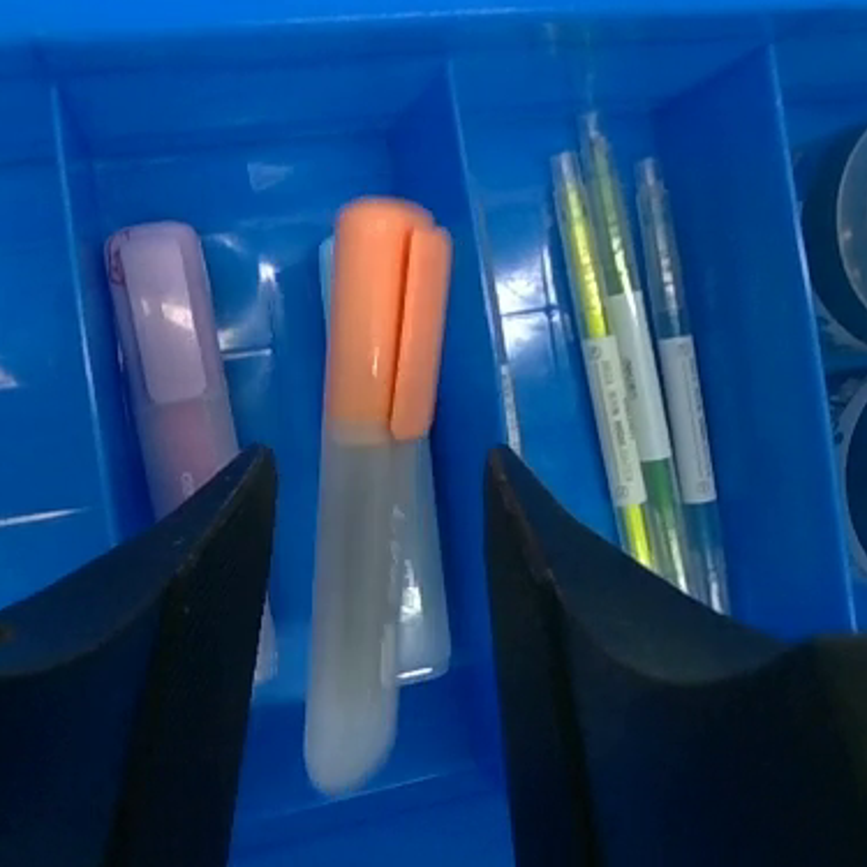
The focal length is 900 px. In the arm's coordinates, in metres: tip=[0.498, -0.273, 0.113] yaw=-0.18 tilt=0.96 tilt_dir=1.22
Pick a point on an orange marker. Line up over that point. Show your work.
Orange marker: at (380, 475)
Spot straight below the gripper: (325, 497)
Gap right in the picture ≈ 0.011 m
Gap up in the picture ≈ 0.005 m
Picture right, in the arm's axes = (cos(yaw), sin(yaw)) = (cos(-0.18), sin(-0.18)) = (0.984, -0.179)
Picture up, in the arm's axes = (-sin(yaw), cos(yaw)) = (0.179, 0.984)
Move = gap right × picture right + gap up × picture up = 0.011 × (0.984, -0.179) + 0.005 × (0.179, 0.984) = (0.012, 0.003) m
New position = tip + move = (0.498, -0.273) + (0.012, 0.003) = (0.510, -0.270) m
Length of the move = √(0.012² + 0.003²) = 0.012 m
Lined up to begin with (within 0.02 m)? 0.012 < 0.02, so yes
